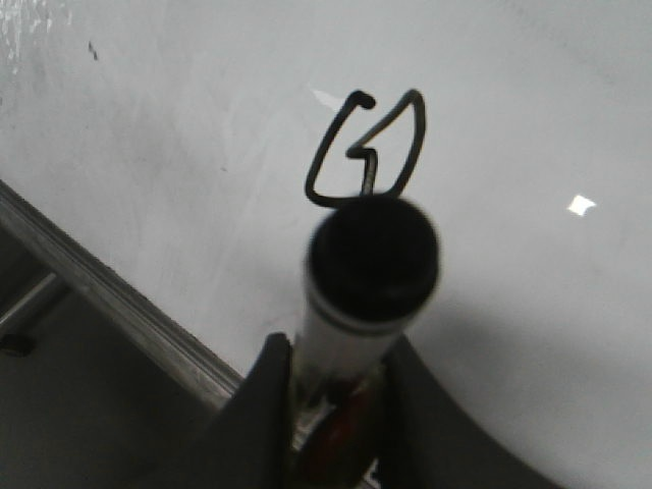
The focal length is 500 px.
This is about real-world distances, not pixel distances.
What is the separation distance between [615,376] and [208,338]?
0.142 m

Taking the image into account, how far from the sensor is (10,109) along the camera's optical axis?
0.242 metres

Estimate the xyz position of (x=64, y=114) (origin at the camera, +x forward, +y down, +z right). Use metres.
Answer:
(0.222, -0.053, -0.117)

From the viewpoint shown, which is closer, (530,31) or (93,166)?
(530,31)

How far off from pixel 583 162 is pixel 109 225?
186 millimetres

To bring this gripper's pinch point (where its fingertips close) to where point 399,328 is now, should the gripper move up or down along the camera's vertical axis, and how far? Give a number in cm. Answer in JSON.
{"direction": "up", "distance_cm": 2.0}

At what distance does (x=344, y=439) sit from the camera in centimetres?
8.5

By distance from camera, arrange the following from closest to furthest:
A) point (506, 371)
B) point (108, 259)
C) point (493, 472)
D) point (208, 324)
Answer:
point (493, 472) → point (506, 371) → point (208, 324) → point (108, 259)

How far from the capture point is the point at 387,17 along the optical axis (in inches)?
5.69

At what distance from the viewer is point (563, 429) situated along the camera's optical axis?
0.468 feet

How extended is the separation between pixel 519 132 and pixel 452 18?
3.6 centimetres

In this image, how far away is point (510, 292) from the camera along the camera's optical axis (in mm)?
143

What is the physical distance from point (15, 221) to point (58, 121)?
0.198 ft

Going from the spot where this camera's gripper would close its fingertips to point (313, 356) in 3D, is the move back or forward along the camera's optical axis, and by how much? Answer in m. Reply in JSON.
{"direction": "back", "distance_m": 0.040}

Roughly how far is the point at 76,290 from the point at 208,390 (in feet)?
0.270

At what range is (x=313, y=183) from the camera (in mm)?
168

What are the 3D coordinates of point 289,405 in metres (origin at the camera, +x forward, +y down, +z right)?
(0.088, 0.030, -0.007)

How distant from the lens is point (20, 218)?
0.248 metres

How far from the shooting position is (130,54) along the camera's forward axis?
196 mm

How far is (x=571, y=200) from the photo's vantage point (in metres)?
0.130

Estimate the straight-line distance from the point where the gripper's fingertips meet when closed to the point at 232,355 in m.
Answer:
0.089

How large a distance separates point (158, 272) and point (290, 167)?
81 mm

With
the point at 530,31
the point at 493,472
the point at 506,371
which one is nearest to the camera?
the point at 493,472

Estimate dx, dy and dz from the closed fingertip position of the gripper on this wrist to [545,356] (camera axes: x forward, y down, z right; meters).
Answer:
(0.024, 0.003, 0.060)

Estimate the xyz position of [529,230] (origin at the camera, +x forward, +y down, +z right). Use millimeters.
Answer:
(137, -1, 54)

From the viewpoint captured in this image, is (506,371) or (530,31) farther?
(506,371)

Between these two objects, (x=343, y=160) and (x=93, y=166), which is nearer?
(x=343, y=160)
